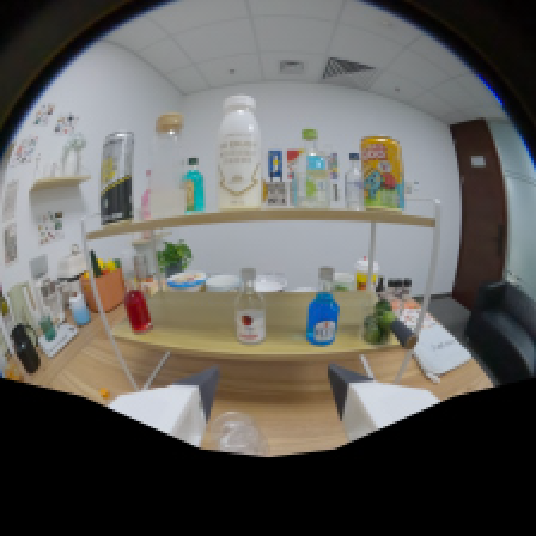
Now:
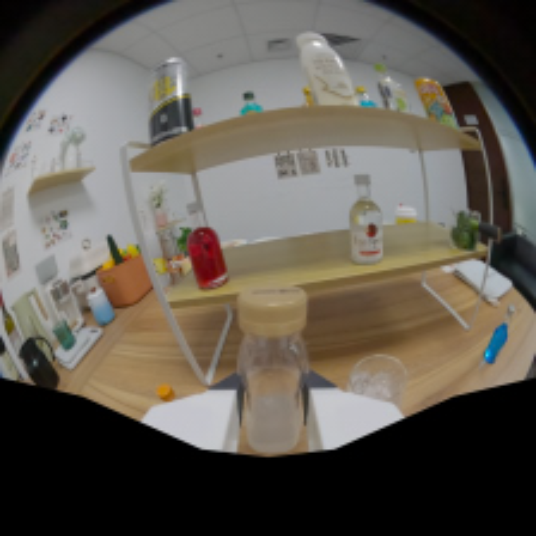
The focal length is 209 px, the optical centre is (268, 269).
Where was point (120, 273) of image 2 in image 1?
[98, 285]
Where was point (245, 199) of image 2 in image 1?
hidden
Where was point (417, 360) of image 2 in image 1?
[308, 422]
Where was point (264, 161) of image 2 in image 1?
hidden
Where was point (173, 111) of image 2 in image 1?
[115, 195]
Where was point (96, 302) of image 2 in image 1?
[76, 306]
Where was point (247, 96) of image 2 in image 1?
[191, 161]
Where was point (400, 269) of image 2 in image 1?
[272, 355]
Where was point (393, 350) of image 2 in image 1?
[289, 408]
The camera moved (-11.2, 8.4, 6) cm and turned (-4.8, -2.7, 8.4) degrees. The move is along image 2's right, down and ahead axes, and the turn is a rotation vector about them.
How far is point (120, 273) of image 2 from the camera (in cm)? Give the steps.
Match in image 1: (98, 285)
Lens distortion: too large to triangulate
Depth: about 55.8 cm
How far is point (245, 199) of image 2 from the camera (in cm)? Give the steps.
Match in image 1: hidden, so can't triangulate
Depth: about 193.9 cm
